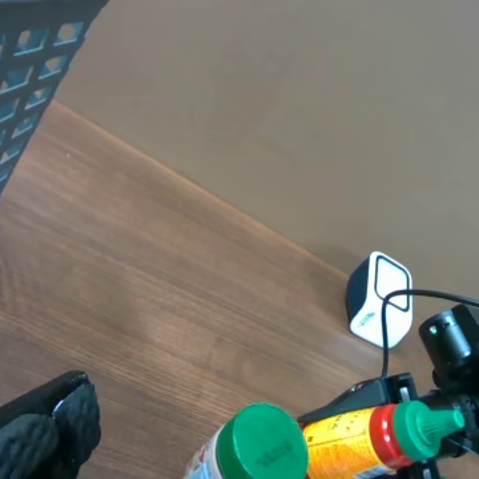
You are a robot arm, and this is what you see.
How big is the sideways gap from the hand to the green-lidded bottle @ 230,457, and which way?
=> Left by 1.4 inches
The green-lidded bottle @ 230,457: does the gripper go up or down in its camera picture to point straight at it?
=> Down
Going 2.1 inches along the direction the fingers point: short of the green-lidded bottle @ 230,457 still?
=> Yes
